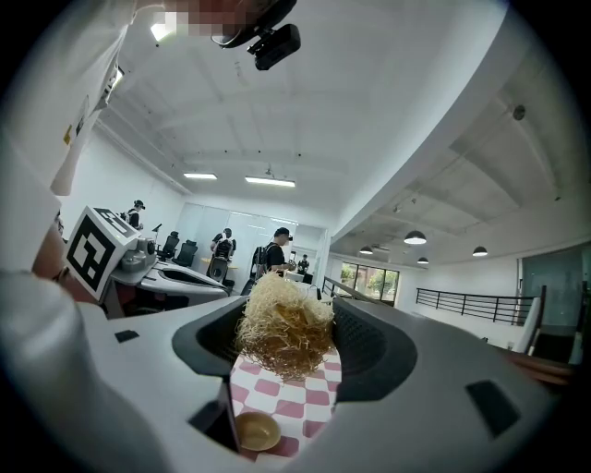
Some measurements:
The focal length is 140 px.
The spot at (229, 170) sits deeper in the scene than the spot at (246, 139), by 1.11 m.
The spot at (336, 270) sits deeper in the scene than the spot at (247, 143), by 3.49 m.
